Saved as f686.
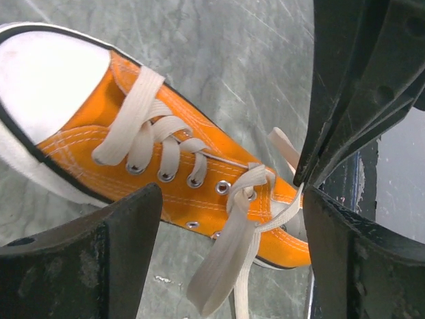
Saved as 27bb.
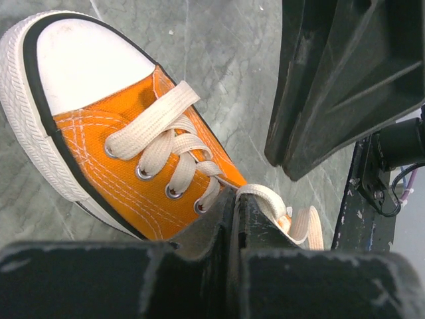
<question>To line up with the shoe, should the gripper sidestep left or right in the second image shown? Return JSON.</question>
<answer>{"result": "left"}</answer>
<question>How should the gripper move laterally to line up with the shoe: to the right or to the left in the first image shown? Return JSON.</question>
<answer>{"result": "left"}</answer>
